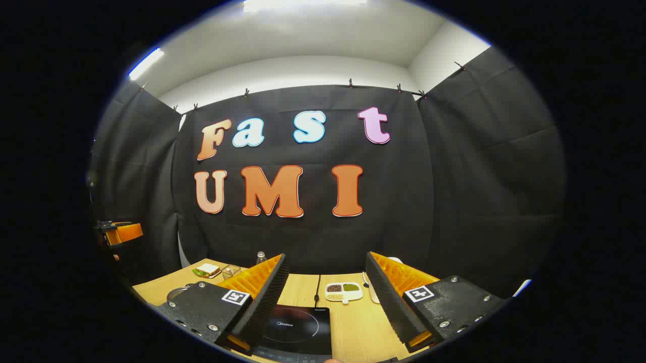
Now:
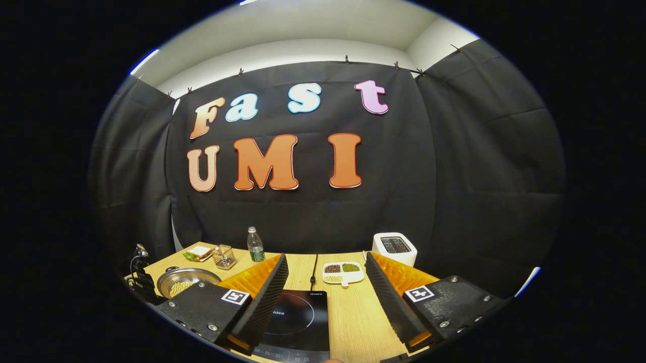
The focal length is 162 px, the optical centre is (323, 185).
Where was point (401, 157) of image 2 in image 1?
[401, 185]
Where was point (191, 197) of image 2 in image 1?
[198, 216]
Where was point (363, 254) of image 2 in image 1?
[362, 275]
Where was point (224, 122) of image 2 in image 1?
[231, 147]
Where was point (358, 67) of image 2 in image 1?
[361, 93]
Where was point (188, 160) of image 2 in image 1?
[195, 181]
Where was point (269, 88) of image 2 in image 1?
[275, 114]
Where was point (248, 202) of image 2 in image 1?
[255, 226]
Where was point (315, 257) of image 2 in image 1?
[318, 277]
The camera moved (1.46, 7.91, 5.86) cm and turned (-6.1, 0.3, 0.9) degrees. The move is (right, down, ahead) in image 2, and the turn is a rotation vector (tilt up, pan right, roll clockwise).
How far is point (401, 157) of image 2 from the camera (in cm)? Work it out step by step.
Match in image 1: (401, 185)
Lens distortion: too large to triangulate
Depth ≈ 78.4 cm
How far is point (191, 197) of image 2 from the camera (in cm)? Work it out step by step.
Match in image 1: (198, 216)
Lens distortion: too large to triangulate
Depth ≈ 75.0 cm
